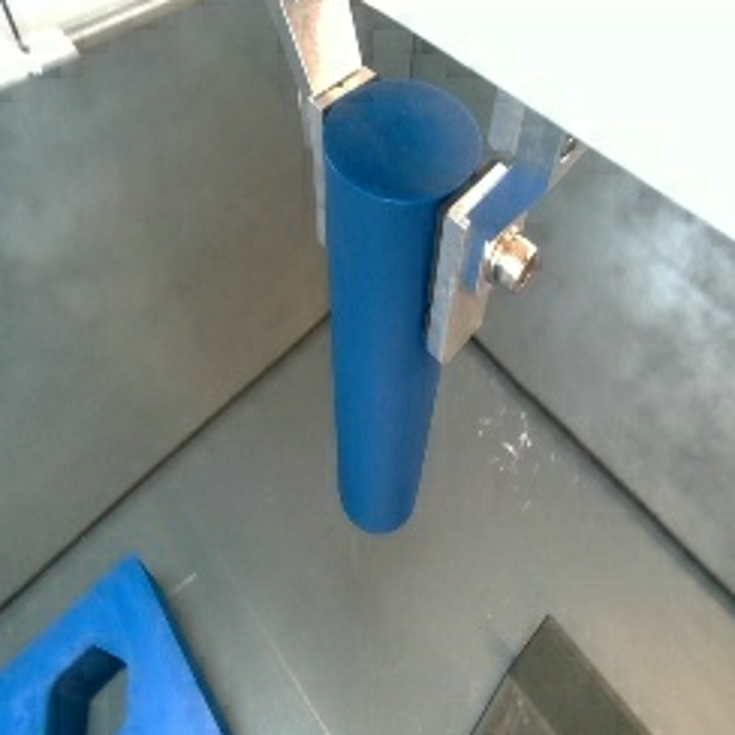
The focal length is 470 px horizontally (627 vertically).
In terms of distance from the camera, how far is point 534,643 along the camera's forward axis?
0.961 ft

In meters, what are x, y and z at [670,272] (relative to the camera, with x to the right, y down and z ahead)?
(0.229, -0.054, 0.355)

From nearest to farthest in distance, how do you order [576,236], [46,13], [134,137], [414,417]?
[414,417] < [134,137] < [576,236] < [46,13]

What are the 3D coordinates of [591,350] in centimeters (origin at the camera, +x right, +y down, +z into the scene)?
(17.9, -1.0, 37.6)

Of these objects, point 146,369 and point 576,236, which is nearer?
point 146,369

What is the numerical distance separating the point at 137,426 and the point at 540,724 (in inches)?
12.22

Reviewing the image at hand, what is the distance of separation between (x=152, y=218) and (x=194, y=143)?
0.05 metres

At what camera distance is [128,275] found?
1.087ft

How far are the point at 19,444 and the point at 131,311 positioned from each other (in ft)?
0.31

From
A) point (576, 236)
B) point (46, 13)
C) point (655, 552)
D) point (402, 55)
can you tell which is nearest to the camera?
point (655, 552)

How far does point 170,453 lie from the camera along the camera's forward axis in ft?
1.17

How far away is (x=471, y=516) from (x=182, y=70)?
1.075 feet

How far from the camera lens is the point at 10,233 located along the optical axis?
291 mm

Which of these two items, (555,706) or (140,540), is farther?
(140,540)

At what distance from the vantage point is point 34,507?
1.009 ft

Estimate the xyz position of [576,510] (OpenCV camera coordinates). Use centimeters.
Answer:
(16.1, 8.3, 36.2)

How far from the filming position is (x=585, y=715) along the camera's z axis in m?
0.28

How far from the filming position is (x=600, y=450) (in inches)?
14.60

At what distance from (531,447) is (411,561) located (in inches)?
4.97

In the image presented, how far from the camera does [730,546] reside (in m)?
0.33

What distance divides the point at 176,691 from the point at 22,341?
0.630ft

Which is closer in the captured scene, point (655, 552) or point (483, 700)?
point (483, 700)

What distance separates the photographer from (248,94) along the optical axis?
1.221ft
